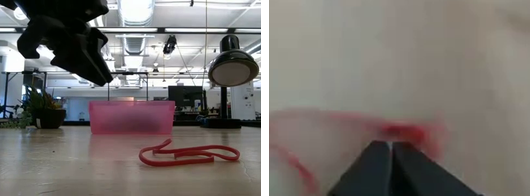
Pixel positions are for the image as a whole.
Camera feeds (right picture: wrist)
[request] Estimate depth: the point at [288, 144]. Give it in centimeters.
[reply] Approximately 10.9 centimeters
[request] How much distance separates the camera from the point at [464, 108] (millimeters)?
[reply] Approximately 116 millimeters
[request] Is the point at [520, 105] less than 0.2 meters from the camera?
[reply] Yes
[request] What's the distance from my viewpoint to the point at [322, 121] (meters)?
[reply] Approximately 0.111 meters
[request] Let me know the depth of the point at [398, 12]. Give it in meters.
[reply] Approximately 0.118 meters
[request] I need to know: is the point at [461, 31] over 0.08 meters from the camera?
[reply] Yes
